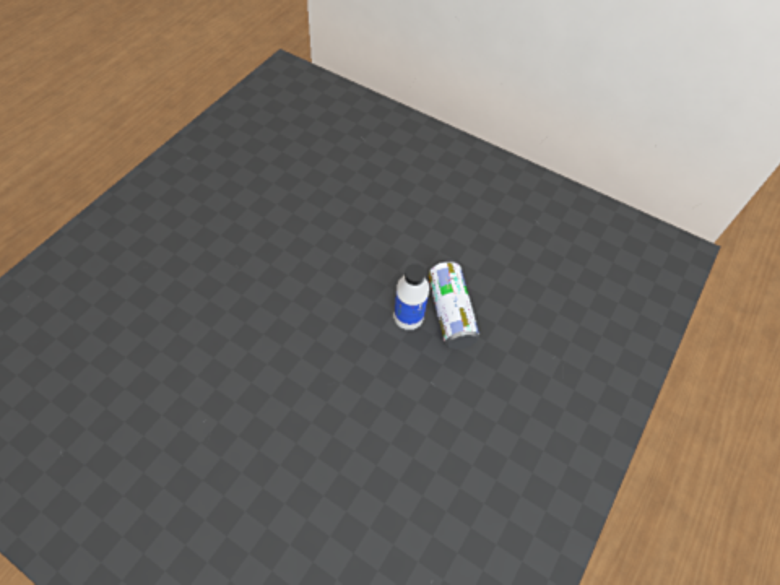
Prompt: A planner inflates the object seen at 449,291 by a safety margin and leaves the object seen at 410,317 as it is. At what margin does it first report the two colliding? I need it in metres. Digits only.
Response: 0.018

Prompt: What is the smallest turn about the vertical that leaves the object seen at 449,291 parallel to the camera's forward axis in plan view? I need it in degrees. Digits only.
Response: 14

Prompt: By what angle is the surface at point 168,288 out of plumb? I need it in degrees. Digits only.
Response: 90

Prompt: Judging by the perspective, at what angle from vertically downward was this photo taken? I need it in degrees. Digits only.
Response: 33

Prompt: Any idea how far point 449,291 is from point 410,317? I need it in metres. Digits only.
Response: 0.073

